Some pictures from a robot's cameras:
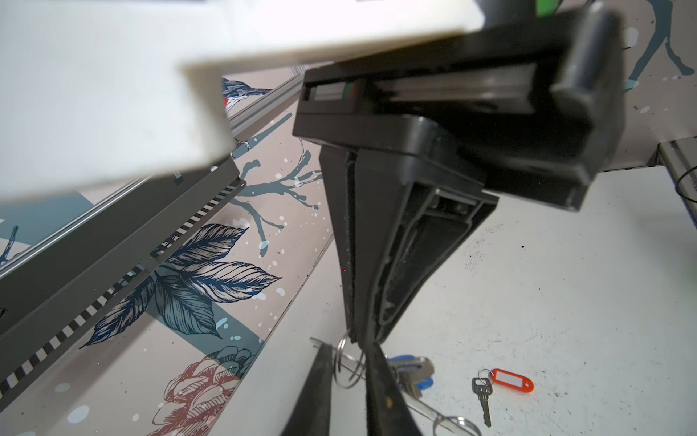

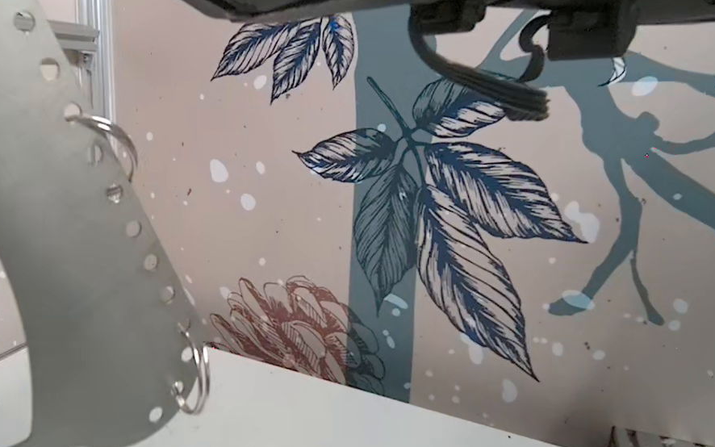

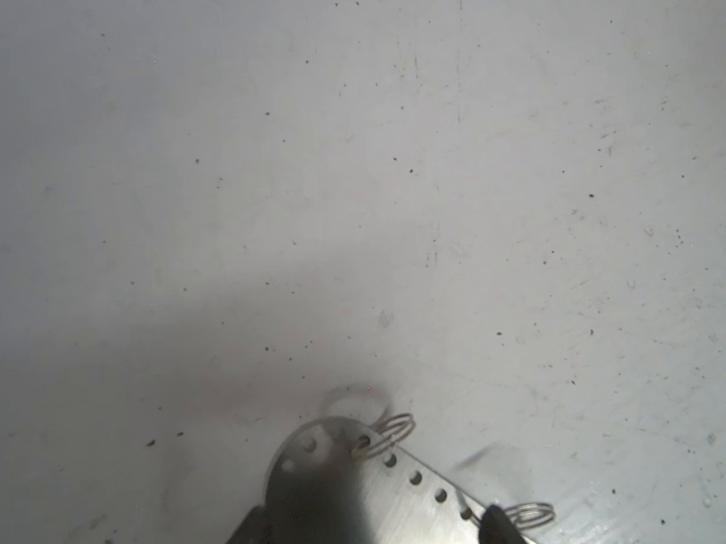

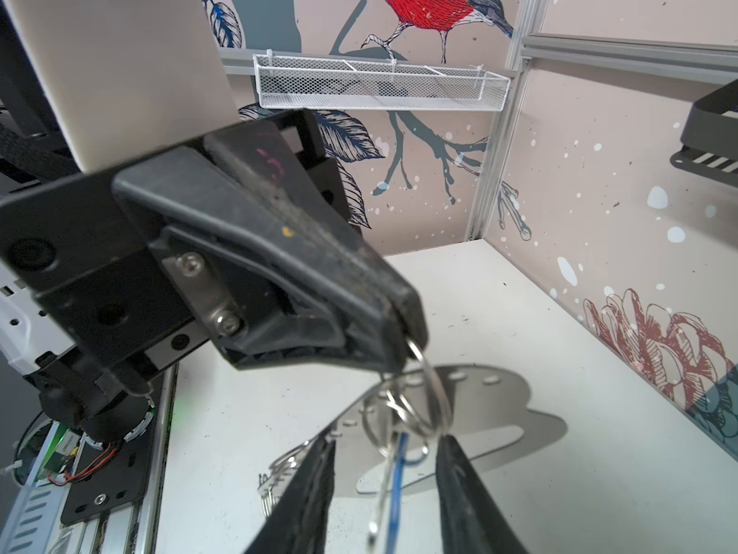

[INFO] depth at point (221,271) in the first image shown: 582 mm
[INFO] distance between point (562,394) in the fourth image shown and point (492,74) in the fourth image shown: 561 mm
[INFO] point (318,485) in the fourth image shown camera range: 75 mm
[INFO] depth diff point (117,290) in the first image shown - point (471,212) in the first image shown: 254 mm
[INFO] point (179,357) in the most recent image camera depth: 117 mm
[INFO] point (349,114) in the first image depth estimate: 82 mm
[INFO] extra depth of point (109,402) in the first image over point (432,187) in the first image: 358 mm
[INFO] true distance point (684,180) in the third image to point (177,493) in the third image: 229 mm
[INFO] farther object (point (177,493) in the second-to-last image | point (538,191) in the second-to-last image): point (538,191) in the second-to-last image
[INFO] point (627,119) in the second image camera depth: 624 mm
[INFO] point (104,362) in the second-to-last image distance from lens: 127 mm
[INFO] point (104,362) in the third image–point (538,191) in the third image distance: 166 mm
